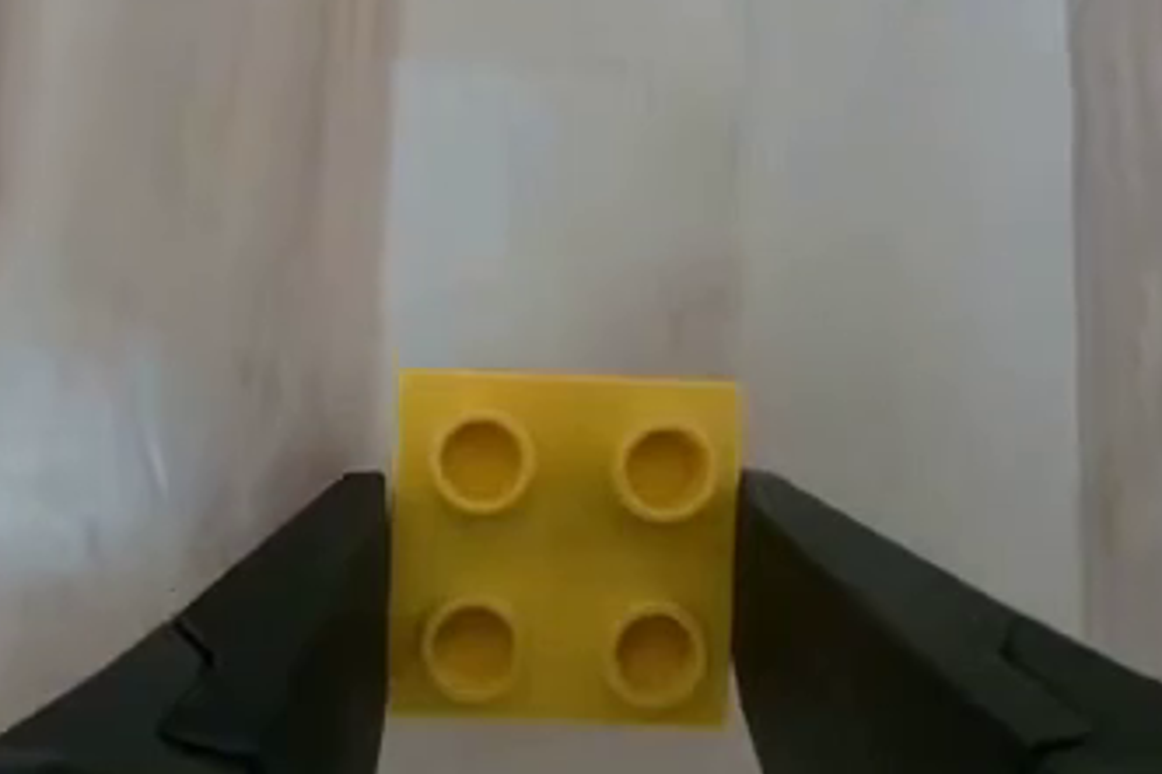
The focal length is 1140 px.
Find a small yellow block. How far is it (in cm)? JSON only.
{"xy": [561, 611], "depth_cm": 10.3}
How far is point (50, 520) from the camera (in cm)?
12.9
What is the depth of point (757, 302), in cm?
13.9
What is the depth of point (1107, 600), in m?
0.137
